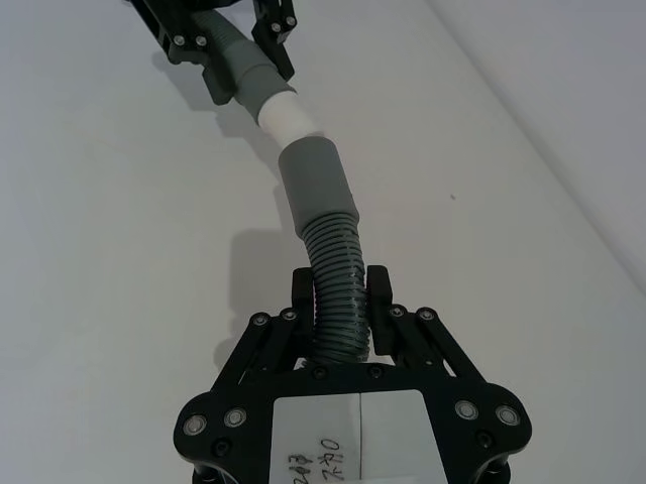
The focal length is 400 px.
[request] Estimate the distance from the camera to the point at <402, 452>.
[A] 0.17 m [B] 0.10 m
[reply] B
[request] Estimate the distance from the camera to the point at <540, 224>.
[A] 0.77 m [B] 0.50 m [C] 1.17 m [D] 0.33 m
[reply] D
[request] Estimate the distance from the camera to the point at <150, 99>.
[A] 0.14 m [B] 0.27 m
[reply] B
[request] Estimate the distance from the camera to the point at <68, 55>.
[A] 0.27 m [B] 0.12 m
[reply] A
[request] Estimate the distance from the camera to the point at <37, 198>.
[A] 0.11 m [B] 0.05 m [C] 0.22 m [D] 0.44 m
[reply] C
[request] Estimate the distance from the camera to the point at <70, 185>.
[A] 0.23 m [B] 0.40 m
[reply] A
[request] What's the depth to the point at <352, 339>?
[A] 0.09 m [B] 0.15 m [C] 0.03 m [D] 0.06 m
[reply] B
